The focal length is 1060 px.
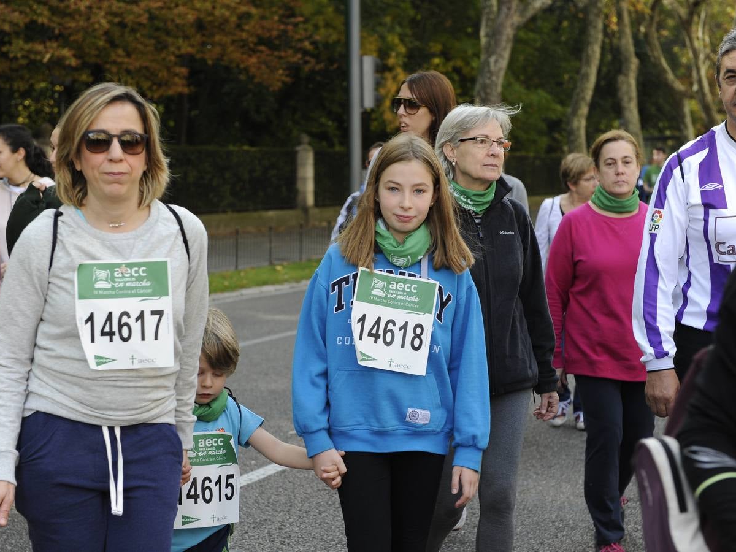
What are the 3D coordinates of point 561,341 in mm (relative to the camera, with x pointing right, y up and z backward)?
(1023, -349, -5609)

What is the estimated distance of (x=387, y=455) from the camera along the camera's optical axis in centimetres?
340

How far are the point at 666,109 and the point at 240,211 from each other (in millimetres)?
26114

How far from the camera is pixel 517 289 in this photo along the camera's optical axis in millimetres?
4093

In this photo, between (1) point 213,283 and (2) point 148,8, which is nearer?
(1) point 213,283

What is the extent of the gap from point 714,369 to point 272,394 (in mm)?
6794

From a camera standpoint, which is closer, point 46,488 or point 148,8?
point 46,488

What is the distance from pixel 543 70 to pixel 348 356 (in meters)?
38.4

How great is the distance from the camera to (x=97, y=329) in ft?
9.37

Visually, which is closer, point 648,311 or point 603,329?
point 648,311

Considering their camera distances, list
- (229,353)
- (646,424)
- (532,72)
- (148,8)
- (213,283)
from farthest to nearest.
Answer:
(532,72), (148,8), (213,283), (646,424), (229,353)

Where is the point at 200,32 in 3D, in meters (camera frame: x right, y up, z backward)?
(-3.95, 5.75, -24.91)

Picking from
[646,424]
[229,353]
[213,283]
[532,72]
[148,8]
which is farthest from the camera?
[532,72]

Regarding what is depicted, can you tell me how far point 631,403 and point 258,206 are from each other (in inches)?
950

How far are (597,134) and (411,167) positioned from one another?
1727 inches

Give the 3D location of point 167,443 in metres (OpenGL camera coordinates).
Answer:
(-0.56, -0.47, -2.96)

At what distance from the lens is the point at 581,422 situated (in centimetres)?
779

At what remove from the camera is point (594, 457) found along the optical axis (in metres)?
5.02

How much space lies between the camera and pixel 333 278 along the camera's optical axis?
3474 mm

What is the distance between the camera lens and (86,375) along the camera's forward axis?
9.33ft

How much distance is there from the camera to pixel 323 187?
31034mm

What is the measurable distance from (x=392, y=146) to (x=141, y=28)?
67.7 ft

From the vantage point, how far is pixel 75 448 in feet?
9.25
